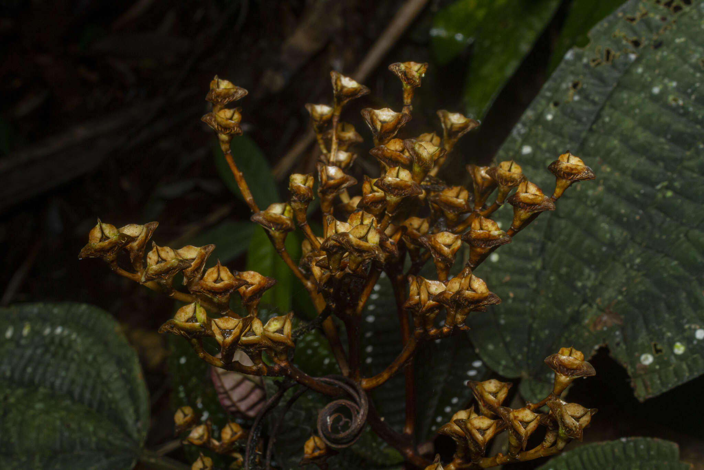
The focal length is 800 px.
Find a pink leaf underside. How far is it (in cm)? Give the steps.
Location: (239, 389)
Endpoints: (217, 367), (256, 414)
Apparent size = √((256 - 217)² + (414 - 367)²) = 61 px
True size ≈ 1.2 cm
Depth = focal length · true size / apparent size = 800 · 1.2 / 61 = 15.7 cm
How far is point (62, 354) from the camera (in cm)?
18.0
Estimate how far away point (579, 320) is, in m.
0.153
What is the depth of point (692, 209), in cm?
14.3
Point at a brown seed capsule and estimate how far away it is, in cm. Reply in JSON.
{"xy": [218, 284], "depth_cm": 11.6}
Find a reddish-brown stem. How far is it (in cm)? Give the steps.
Location: (405, 340)
Endpoints: (399, 273), (412, 435)
Apparent size = √((412 - 399)² + (435 - 273)²) = 163 px
True size ≈ 2.7 cm
Depth = focal length · true size / apparent size = 800 · 2.7 / 163 = 13.3 cm
